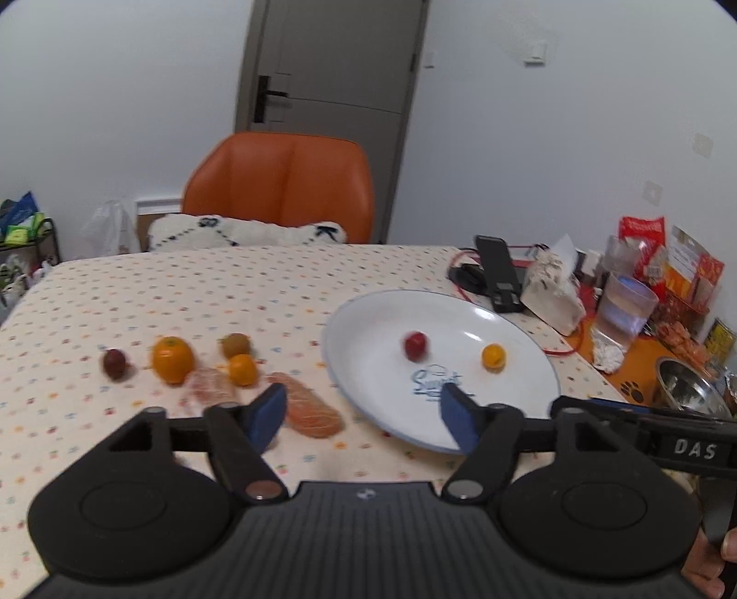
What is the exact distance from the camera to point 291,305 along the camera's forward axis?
37.6cm

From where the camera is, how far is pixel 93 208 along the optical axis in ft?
4.131

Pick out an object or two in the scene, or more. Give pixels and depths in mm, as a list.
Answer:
- table (184, 295): 358 mm
- plate (369, 369): 294 mm

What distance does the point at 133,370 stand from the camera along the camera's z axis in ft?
0.805

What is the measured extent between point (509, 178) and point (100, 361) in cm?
123.0

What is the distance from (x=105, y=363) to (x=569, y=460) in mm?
305

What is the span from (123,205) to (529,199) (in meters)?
1.666

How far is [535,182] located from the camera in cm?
97.4

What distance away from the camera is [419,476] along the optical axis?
21.3 cm

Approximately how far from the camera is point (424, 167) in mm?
1562

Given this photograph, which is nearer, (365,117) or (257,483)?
(257,483)

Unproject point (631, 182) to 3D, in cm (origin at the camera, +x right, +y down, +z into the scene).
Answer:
(69.3, -32.8, 65.1)

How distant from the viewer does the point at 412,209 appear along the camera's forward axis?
1.699 meters

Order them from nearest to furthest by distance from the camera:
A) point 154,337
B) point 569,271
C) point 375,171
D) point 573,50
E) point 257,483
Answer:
point 257,483 → point 154,337 → point 569,271 → point 573,50 → point 375,171

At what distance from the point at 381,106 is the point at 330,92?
0.280 m

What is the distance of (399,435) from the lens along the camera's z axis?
0.199 metres

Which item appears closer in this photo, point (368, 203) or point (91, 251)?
point (368, 203)

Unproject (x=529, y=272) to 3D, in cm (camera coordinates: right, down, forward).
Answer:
(25.0, -5.6, 48.1)
